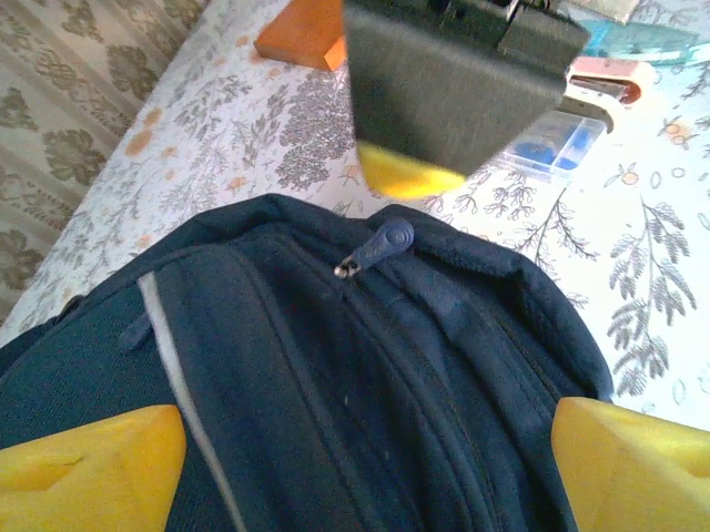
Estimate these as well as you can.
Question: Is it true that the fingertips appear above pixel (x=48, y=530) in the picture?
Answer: yes

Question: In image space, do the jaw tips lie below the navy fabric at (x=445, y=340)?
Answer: yes

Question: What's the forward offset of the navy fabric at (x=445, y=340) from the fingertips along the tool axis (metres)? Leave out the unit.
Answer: 0.069

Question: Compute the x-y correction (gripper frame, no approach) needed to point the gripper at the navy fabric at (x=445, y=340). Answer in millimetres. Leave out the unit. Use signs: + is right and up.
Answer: 32, -27

